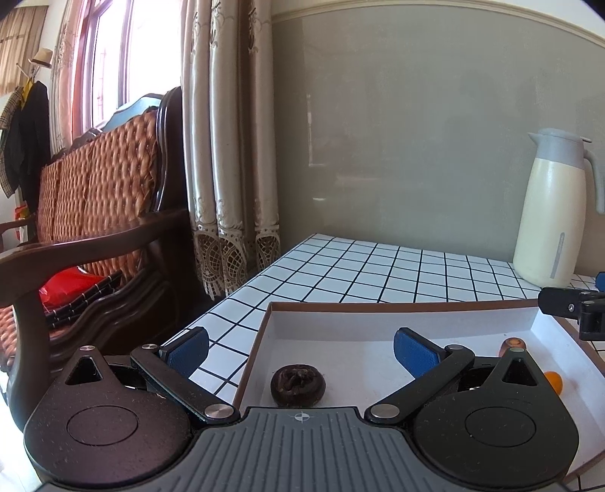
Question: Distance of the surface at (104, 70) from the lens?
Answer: The surface at (104, 70) appears at a camera distance of 1160 mm.

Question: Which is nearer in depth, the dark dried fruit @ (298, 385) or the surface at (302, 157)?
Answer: Of the dark dried fruit @ (298, 385) and the surface at (302, 157), nearest the camera position is the dark dried fruit @ (298, 385).

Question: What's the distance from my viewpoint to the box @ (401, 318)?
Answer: Looking through the camera, the box @ (401, 318) is about 276 mm away.

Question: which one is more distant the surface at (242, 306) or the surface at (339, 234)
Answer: Of the surface at (242, 306) and the surface at (339, 234), the one farther from the camera is the surface at (339, 234).

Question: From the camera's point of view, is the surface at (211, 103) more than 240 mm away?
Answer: yes

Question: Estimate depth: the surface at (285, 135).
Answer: The surface at (285, 135) sits 623 mm from the camera.

